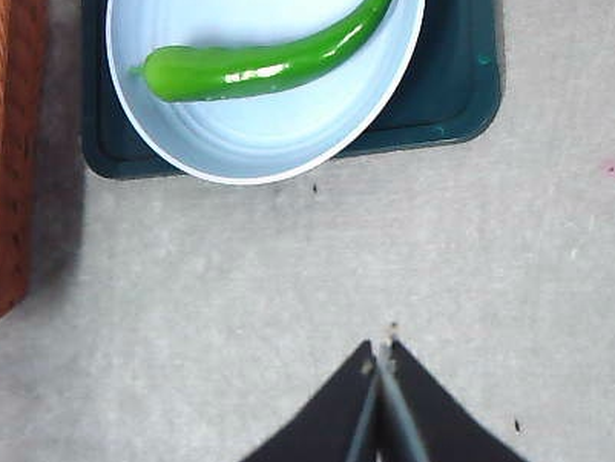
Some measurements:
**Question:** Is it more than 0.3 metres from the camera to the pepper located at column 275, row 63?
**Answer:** Yes.

